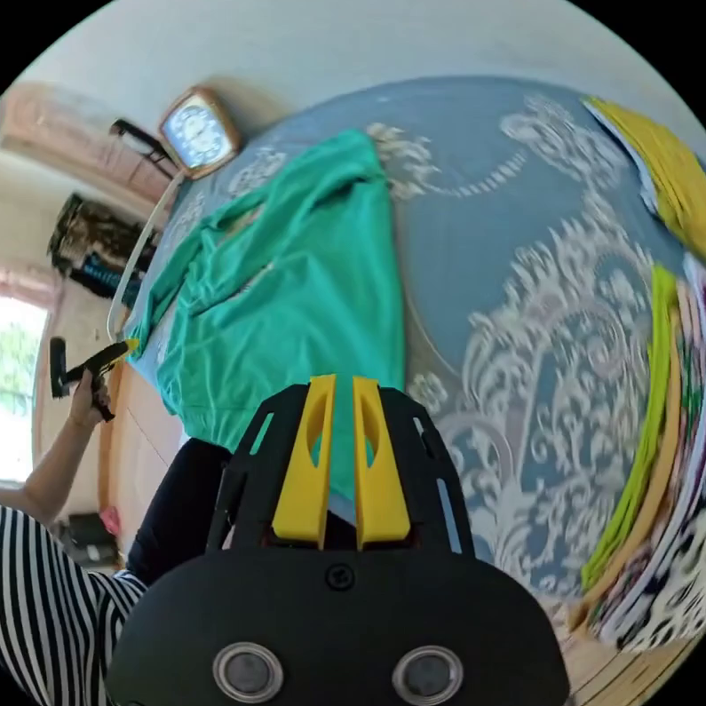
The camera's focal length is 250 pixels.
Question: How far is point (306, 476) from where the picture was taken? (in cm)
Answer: About 6.8 centimetres.

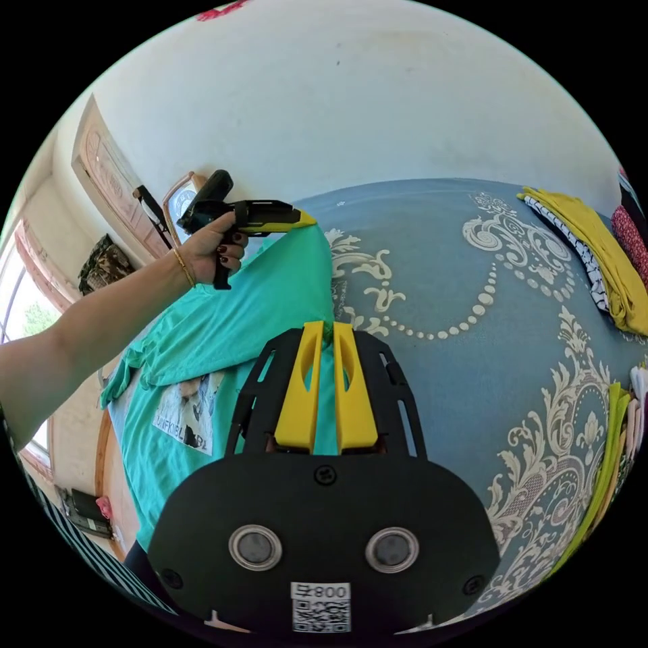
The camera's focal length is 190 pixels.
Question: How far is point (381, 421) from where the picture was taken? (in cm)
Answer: About 6.4 centimetres.

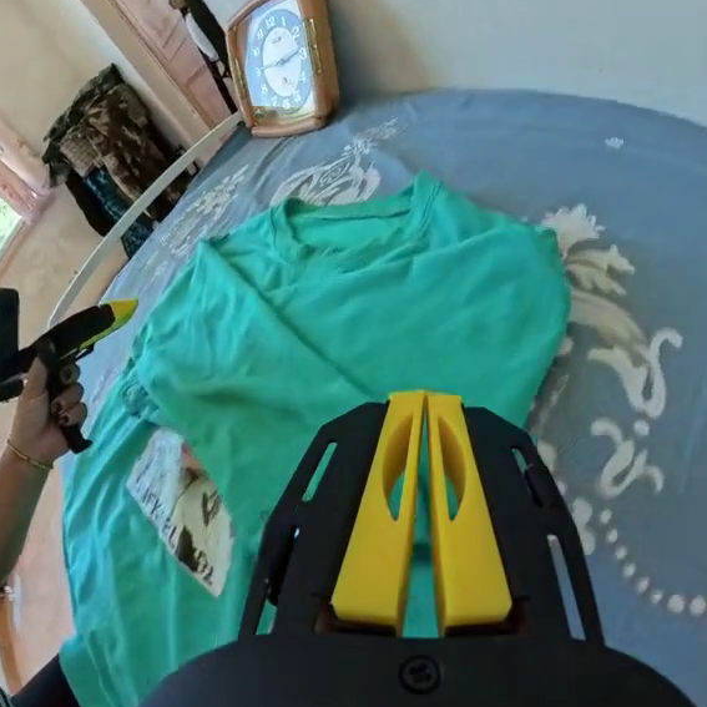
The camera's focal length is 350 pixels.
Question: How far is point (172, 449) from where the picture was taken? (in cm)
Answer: About 33.0 centimetres.

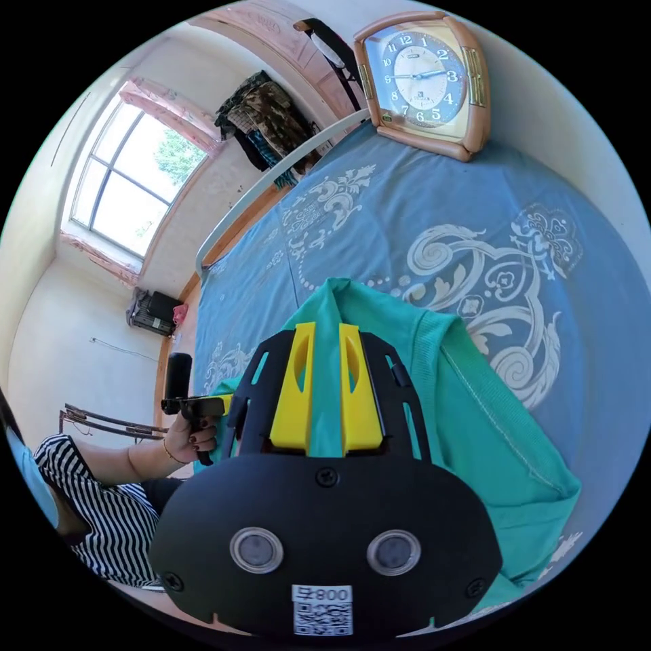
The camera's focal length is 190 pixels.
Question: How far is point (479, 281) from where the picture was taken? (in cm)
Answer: About 15.3 centimetres.

